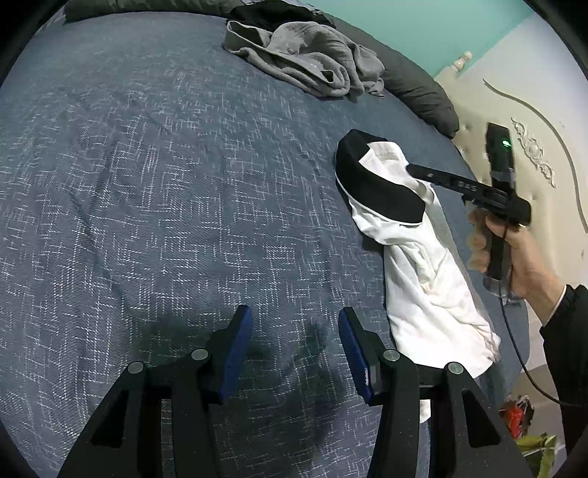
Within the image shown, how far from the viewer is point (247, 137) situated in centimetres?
19.1

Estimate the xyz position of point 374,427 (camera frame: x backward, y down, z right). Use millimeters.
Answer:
(-131, 148, 62)

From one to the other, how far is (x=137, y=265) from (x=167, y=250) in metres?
0.022

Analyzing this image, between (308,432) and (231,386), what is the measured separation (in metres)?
0.088

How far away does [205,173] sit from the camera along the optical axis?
15.4 cm

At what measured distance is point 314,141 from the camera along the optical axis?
246 millimetres

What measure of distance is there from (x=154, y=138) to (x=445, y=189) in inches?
23.43

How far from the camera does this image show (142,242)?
117 millimetres

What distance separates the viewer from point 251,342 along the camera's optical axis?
129 millimetres

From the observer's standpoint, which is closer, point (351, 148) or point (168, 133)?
point (168, 133)

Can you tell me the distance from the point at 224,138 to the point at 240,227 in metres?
0.088

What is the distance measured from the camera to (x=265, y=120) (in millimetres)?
215

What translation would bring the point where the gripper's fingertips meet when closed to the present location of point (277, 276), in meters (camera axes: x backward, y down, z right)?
(-0.028, -0.014, -0.014)

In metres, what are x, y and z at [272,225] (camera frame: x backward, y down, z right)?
(-0.172, -0.017, -0.020)

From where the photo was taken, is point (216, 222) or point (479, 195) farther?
point (479, 195)

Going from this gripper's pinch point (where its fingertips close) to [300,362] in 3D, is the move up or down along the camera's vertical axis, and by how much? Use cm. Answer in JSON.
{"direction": "down", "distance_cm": 4.2}

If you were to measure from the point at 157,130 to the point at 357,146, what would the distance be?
0.683ft

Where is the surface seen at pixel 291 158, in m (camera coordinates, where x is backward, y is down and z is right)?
(-0.210, -0.088, -0.007)

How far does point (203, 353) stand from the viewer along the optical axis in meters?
0.072

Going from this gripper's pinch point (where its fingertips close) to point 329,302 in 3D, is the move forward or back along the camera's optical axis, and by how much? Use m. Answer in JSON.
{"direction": "forward", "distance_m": 0.039}

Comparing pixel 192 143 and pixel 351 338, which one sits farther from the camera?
pixel 192 143

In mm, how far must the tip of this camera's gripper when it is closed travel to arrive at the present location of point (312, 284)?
42

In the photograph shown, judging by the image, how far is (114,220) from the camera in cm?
10.6

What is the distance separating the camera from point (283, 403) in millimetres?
115

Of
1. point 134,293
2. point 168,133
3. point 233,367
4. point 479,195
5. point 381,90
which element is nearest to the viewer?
point 233,367

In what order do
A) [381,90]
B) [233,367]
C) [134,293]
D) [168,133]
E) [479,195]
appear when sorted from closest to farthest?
1. [233,367]
2. [134,293]
3. [168,133]
4. [479,195]
5. [381,90]

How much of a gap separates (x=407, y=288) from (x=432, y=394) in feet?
0.466
